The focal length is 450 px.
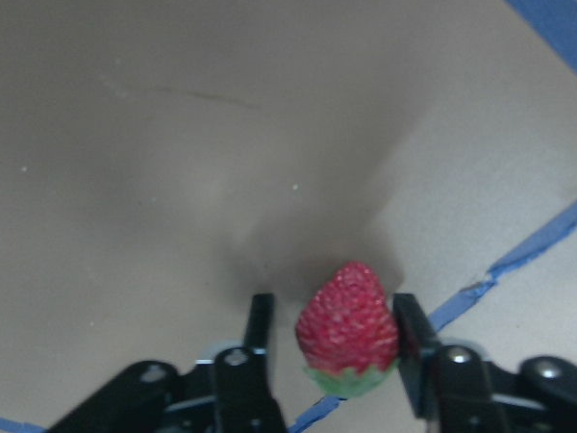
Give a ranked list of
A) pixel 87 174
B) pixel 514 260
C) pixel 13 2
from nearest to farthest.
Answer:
pixel 13 2 → pixel 87 174 → pixel 514 260

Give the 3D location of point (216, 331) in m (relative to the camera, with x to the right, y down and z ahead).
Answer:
(-0.025, 0.041, 0.161)

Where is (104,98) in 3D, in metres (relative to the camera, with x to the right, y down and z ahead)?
(-0.044, -0.028, 0.109)

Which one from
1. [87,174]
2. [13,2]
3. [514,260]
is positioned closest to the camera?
[13,2]

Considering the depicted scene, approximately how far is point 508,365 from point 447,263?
69 millimetres

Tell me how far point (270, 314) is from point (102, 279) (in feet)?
0.180

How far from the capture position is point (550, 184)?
12.8cm

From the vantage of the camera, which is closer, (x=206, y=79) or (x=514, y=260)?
(x=206, y=79)

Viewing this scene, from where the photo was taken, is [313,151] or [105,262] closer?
[313,151]

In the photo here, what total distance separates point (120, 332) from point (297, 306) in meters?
0.063

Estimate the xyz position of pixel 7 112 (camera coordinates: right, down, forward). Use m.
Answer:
(-0.068, -0.025, 0.111)

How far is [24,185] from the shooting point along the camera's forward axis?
123 mm

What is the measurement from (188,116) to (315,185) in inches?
1.51

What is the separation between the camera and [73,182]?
0.123 metres

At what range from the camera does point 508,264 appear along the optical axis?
0.146 m

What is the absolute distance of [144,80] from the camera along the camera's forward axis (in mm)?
107

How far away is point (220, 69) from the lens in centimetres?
10.6

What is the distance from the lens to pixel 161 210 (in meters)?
0.129

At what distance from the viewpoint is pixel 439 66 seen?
10.7 cm

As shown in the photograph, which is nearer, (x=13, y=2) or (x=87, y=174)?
(x=13, y=2)

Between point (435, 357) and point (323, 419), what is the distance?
0.348ft

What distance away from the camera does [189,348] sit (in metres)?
0.167

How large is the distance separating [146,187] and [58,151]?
0.023 m
